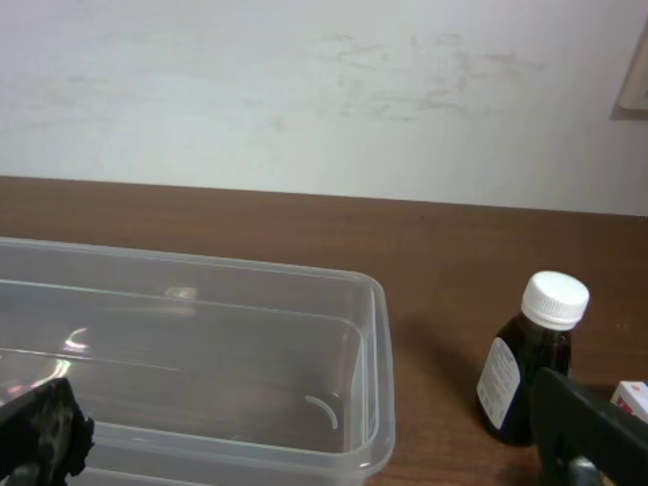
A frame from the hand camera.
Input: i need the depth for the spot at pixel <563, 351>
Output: approximately 26.0 cm
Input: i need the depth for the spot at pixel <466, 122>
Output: approximately 59.0 cm
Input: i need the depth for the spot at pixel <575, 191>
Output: approximately 62.7 cm
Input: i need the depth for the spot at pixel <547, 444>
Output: approximately 8.5 cm
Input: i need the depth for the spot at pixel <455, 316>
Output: approximately 40.3 cm
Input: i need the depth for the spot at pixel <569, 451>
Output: approximately 7.9 cm
